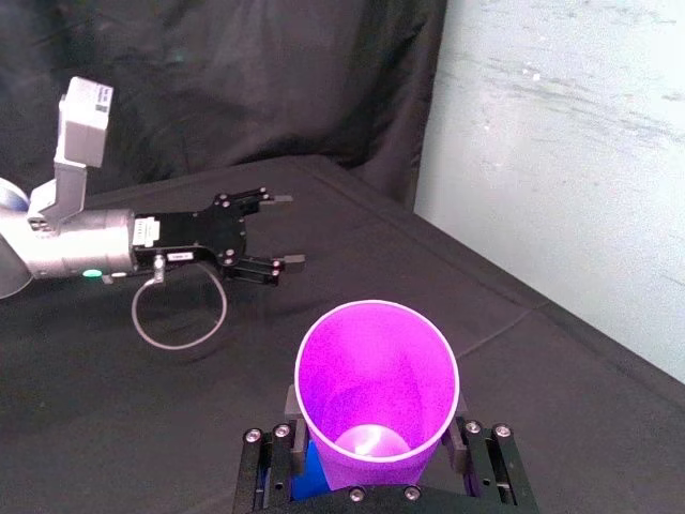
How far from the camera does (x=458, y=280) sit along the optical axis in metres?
0.54

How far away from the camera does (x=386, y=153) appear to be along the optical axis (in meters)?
0.93

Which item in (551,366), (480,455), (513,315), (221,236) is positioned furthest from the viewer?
(513,315)

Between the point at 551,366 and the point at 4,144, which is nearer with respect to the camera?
the point at 551,366

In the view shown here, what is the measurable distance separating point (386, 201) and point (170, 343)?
1.365 ft

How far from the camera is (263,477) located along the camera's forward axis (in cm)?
14.4

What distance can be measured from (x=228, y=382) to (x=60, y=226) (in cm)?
19.7

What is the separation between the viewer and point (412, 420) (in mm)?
195

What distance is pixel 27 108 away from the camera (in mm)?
617

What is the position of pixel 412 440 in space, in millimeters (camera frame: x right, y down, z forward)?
(31, 84, 200)

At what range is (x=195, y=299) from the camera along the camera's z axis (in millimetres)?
499

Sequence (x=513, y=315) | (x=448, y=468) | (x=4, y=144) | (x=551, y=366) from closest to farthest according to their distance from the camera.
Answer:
(x=448, y=468)
(x=551, y=366)
(x=513, y=315)
(x=4, y=144)

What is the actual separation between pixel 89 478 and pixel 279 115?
65.6cm

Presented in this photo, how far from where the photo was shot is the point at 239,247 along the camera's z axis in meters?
0.38

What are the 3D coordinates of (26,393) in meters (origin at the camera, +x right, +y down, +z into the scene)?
(-0.296, 0.120, 0.386)

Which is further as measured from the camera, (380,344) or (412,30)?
(412,30)

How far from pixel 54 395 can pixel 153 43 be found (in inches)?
21.30

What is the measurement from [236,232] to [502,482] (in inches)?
12.21

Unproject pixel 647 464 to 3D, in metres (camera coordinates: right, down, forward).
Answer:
(0.245, 0.163, 0.340)

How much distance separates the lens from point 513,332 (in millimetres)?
462

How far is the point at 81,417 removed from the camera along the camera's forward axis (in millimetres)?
367

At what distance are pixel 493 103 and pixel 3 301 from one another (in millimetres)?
836

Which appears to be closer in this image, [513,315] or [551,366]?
[551,366]
